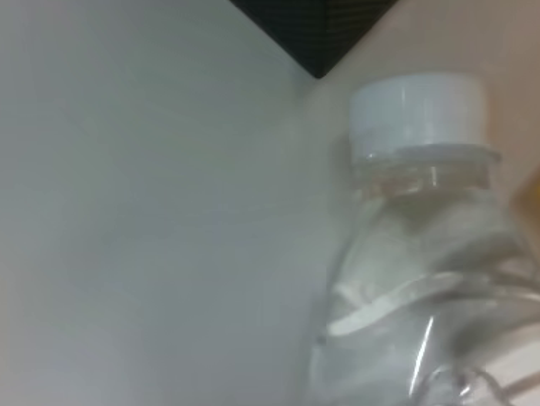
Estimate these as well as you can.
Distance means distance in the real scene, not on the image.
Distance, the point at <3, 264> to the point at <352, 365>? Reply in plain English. Approximately 9.3 cm.
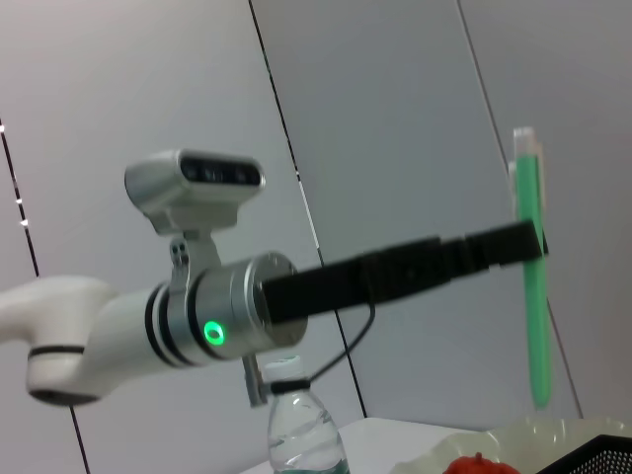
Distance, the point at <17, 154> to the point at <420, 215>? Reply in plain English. Approximately 53.7 cm.
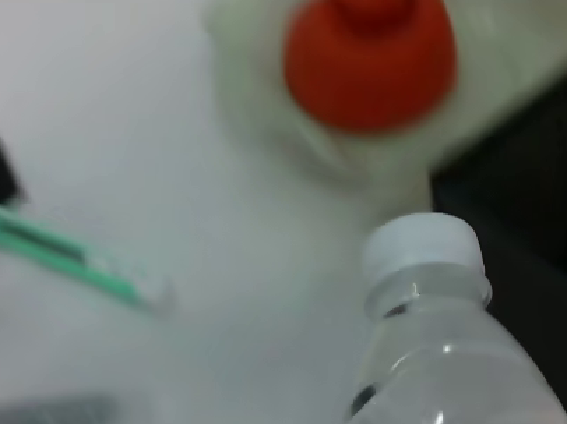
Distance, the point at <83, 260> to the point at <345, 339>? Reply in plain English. Approximately 14.0 cm.
